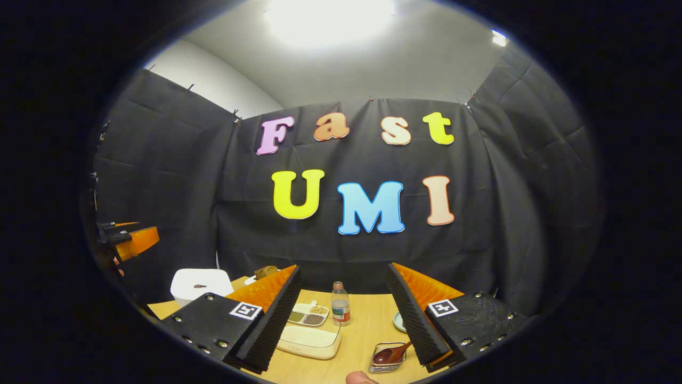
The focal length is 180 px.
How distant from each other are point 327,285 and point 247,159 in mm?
1053

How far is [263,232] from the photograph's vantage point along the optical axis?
37.67 inches

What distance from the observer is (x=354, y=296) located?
2.162 ft

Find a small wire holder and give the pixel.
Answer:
(379,366)

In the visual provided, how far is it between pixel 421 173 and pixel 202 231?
1.468 metres

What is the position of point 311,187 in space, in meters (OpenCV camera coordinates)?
(-0.166, -0.044, 0.946)

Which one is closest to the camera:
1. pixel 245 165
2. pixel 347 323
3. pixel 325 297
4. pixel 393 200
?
pixel 347 323

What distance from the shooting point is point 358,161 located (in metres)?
0.933

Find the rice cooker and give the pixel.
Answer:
(201, 284)

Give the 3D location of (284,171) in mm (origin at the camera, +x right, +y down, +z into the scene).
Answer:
(-344, -157, 990)

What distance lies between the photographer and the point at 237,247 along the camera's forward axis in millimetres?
963

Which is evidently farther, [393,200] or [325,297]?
[393,200]

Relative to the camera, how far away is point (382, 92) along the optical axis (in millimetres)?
2033

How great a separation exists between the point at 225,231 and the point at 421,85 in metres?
2.854

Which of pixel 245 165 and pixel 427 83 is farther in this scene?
pixel 427 83

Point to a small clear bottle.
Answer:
(340, 305)

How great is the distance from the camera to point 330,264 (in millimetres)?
851

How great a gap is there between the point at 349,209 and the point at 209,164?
1.077 meters

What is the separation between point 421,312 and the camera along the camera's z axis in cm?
6.4

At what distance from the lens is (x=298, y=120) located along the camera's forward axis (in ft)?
3.534
